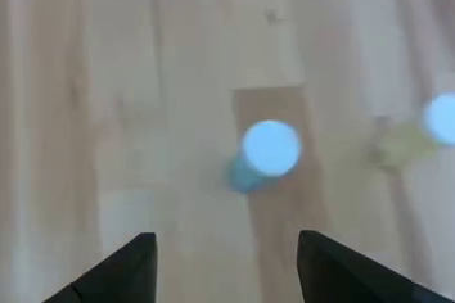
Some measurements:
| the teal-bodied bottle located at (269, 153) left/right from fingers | 1.0 inches right |
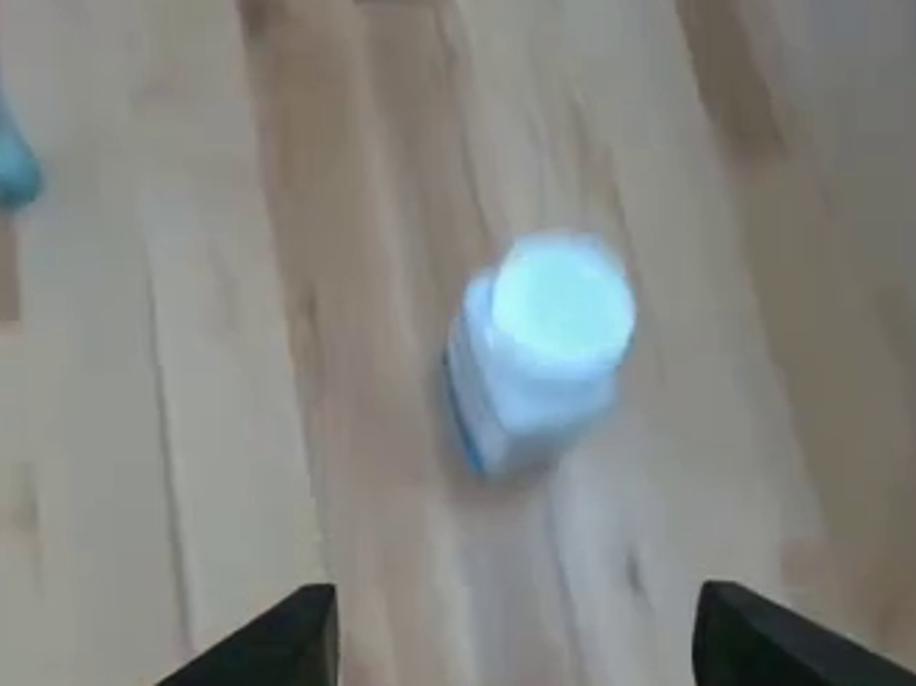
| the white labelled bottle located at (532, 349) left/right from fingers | 0.6 inches right |
